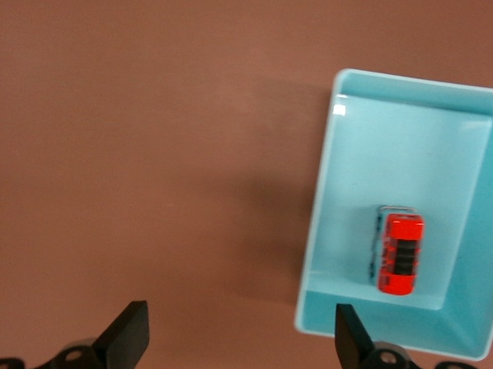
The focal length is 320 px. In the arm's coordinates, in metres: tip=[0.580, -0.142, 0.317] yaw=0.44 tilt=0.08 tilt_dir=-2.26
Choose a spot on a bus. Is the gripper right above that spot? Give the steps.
Bus: pixel (401, 254)
Spot straight below the gripper: (271, 203)
Gap right in the image ≈ 0.174 m
Gap up in the image ≈ -0.058 m
Image right, in the arm's axes = (cos(yaw), sin(yaw)) = (cos(0.44), sin(0.44)) = (0.905, 0.426)
Image up, in the arm's axes = (-sin(yaw), cos(yaw)) = (-0.426, 0.905)
Move = gap right × image right + gap up × image up = 0.174 × (0.905, 0.426) + (-0.058) × (-0.426, 0.905) = (0.182, 0.022) m
Goal = tip + move = (0.580, -0.142) + (0.182, 0.022) = (0.762, -0.120) m
Distance to move = √(0.182² + 0.022²) = 0.183 m
Lined up (within 0.02 m)? 0.183 ≥ 0.02, so no
